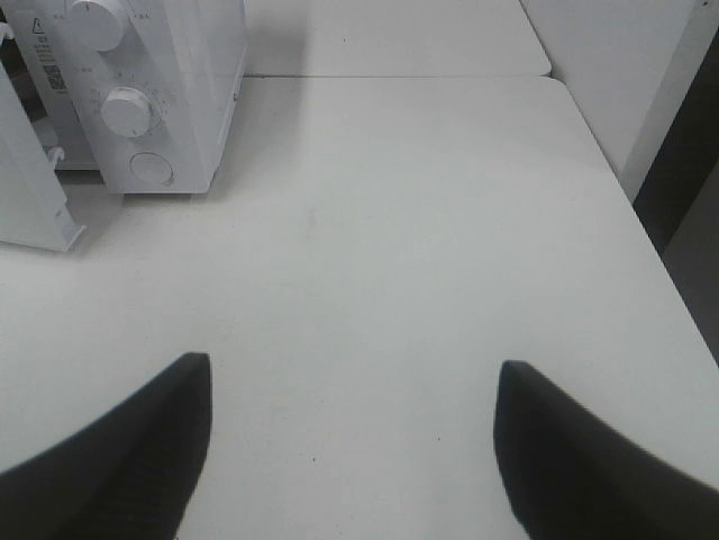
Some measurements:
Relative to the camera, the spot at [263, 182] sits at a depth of 561 mm.
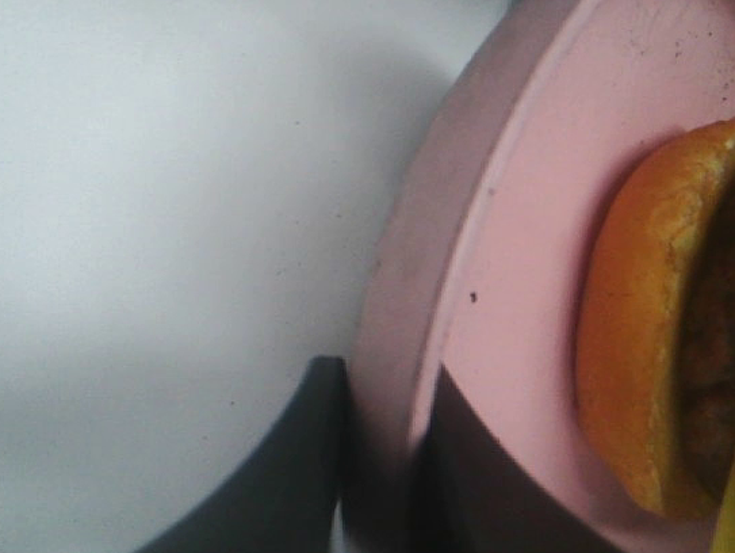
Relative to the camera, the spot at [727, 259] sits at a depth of 152 mm.
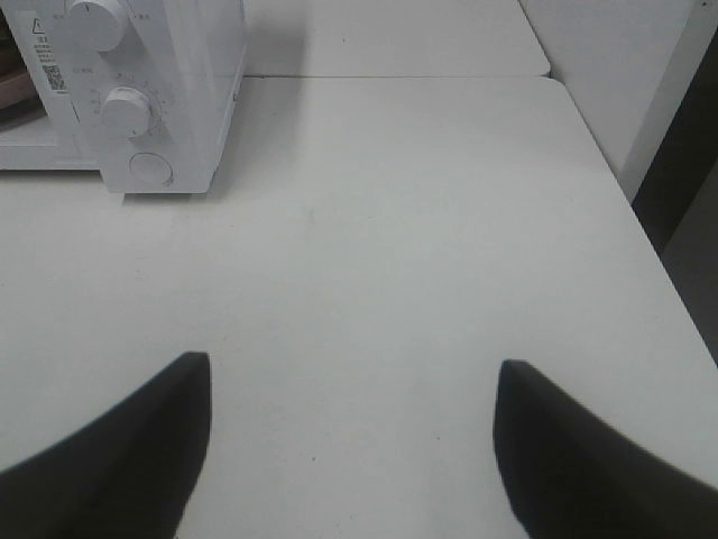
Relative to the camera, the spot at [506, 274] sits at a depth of 478 mm.
